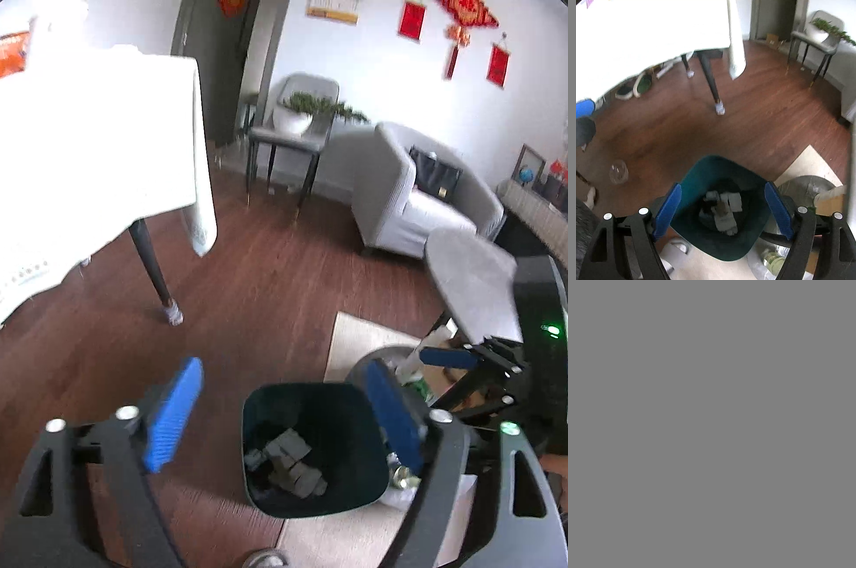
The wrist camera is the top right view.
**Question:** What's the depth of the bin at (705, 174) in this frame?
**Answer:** approx. 16.2 in

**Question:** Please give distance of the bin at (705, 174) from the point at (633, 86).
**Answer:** approx. 44.7 in

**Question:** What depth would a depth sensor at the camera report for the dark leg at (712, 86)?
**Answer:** approx. 25.5 in

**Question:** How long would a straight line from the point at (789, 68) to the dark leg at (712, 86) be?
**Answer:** approx. 41.4 in

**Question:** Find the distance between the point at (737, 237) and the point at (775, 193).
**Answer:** approx. 16.6 in

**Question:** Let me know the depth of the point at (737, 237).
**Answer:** approx. 14.9 in

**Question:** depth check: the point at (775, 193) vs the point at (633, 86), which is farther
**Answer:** the point at (633, 86)

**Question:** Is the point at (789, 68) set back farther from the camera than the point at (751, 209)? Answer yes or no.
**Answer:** yes

